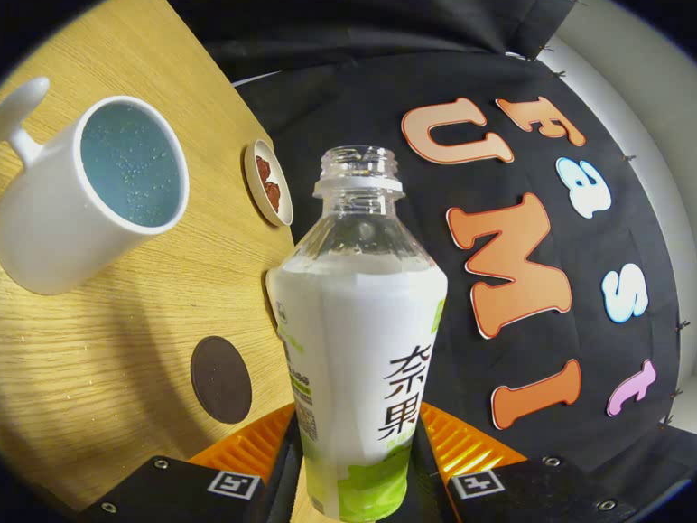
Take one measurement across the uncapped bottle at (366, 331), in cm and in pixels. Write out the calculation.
Actual span: about 5.2 cm
Edge pixels: (283, 349), (441, 316)
Span in pixels = sqrt((441 - 283)^2 + (349 - 316)^2) = 161 px
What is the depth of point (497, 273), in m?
0.609
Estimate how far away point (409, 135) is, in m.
0.669
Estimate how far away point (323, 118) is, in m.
0.689
